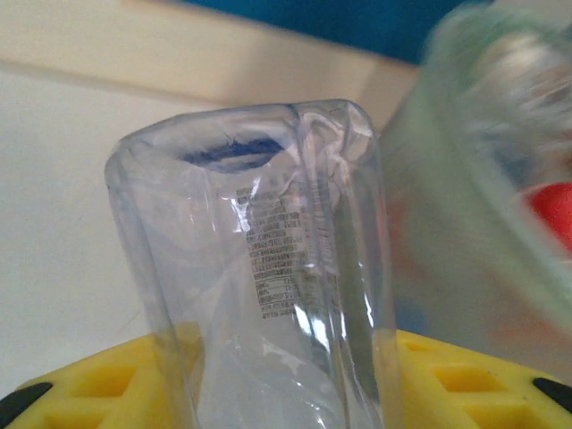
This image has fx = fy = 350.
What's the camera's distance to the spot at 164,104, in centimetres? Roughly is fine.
47 cm
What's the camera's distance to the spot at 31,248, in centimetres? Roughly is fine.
33 cm
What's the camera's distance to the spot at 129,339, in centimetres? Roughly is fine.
31 cm
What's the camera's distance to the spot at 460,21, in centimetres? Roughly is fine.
22 cm
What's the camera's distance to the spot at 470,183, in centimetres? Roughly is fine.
15 cm
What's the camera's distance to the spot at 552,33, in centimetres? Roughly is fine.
25 cm
